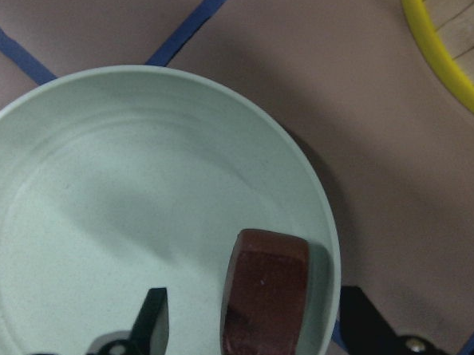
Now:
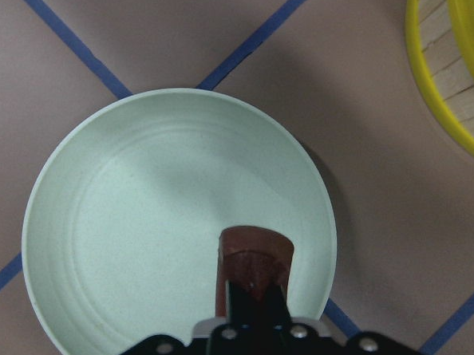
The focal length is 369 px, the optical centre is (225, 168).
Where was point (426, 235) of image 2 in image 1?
[444, 228]
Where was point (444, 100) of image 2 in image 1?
[455, 58]
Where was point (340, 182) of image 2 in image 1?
[334, 171]
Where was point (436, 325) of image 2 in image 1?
[465, 337]
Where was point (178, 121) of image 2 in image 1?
[122, 111]
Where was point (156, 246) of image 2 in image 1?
[107, 276]
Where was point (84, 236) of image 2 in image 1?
[11, 272]
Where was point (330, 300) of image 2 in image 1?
[338, 320]
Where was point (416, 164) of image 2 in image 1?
[425, 142]
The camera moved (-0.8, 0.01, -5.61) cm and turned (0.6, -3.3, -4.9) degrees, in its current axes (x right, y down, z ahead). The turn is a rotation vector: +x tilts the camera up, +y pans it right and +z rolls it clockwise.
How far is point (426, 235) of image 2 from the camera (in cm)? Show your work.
In image 1: (444, 228)
Lens distortion: small
With the camera's turn undone = (444, 228) rotated by (-0.6, 3.3, 4.9) degrees = (468, 254)
Parallax in x = 468 - 426 = 42 px
Pixels from centre = 468 - 225 = 243 px
Depth = (focal length * move right - pixels from centre * move ahead) / parallax = (369 * (-0.8) - 243 * (-5.61)) / 42 = (-295.2 - (-1363.23)) / 42 = 1068.03 / 42 = 25.4 cm
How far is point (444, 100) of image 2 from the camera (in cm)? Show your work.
In image 1: (455, 58)
Lens distortion: small
With the camera's turn undone = (455, 58) rotated by (-0.6, 3.3, 4.9) degrees = (494, 80)
Parallax in x = 494 - 444 = 50 px
Pixels from centre = 494 - 225 = 269 px
Depth = (focal length * move right - pixels from centre * move ahead) / parallax = (369 * (-0.8) - 269 * (-5.61)) / 50 = (-295.2 - (-1509.09)) / 50 = 1213.89 / 50 = 24.3 cm
